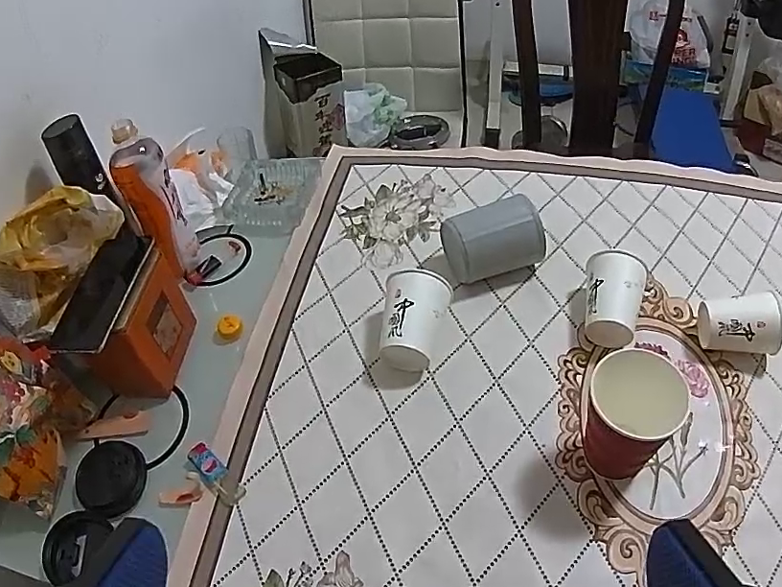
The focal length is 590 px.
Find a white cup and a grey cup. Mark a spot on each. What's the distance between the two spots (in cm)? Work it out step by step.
White cup: at (416, 294), depth ≈ 60.9 cm
Grey cup: at (495, 238), depth ≈ 64.6 cm
Offset in the image plane ≈ 11.3 cm
Depth offset = 64.6 - 60.9 = 3.7 cm
Distance = √(offset in the image plane² + depth offset²) = √(11.3² + 3.7²) = 11.9 cm
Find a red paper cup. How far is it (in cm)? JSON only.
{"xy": [639, 398], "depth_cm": 46.1}
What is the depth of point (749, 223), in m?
0.735
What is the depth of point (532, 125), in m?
1.415
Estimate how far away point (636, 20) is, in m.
1.935
